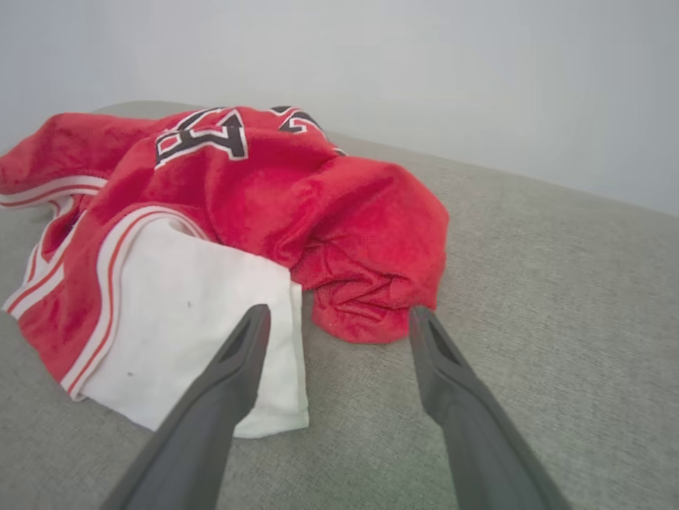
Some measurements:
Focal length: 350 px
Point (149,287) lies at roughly 16.4cm from the camera.
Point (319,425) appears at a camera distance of 16.2cm.
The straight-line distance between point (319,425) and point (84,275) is 14.0cm.
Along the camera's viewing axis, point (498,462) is 6.2cm out.
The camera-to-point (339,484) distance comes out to 14.6cm.
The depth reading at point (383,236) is 18.7cm.
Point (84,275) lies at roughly 17.7cm from the camera.
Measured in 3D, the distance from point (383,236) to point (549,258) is 12.6cm.
